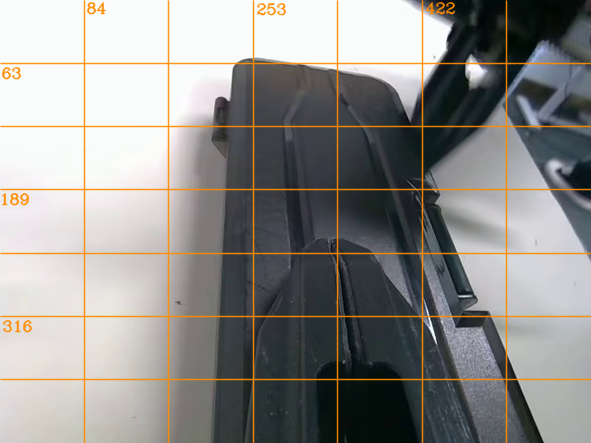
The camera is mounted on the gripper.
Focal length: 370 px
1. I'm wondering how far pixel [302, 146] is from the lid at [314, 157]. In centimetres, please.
around 0.6 centimetres
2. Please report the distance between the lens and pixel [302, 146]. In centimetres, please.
around 12.8 centimetres
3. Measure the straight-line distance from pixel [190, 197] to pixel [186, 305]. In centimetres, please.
around 4.6 centimetres
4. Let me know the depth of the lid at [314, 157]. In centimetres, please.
around 12.6 centimetres
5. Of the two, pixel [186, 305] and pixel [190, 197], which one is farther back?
pixel [190, 197]
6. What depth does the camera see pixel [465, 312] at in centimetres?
around 10.8 centimetres
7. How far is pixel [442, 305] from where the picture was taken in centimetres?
around 10.6 centimetres
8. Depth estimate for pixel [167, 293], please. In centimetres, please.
around 11.7 centimetres
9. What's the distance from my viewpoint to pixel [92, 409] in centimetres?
around 9.4 centimetres
